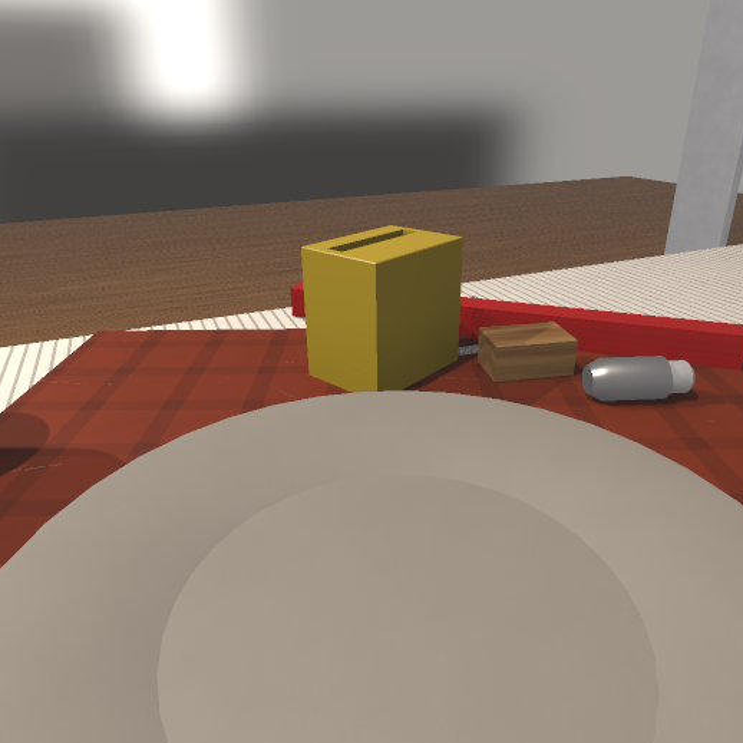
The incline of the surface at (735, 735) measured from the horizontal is 19 deg.
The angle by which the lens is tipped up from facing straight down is 65 deg.
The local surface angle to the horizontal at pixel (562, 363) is 90 deg.
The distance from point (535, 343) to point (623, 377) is 4.7 cm.
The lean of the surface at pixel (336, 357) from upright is 0 deg.
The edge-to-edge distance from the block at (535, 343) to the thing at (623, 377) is 1.6 cm.
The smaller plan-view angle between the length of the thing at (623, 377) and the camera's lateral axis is 3 deg.
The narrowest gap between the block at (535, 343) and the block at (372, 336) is 1.1 cm.
